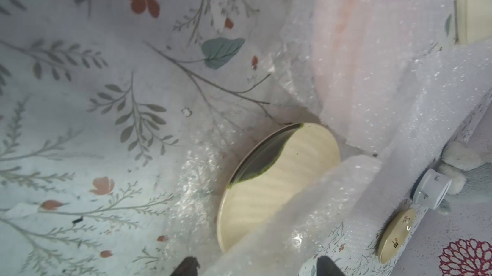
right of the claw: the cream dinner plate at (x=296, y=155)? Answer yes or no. Yes.
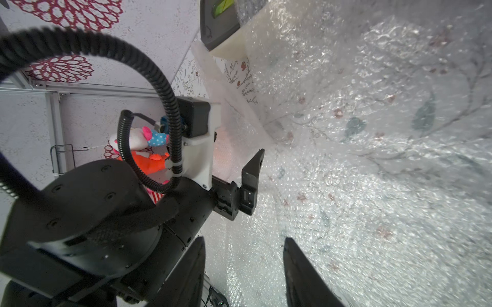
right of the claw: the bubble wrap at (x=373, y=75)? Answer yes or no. Yes.
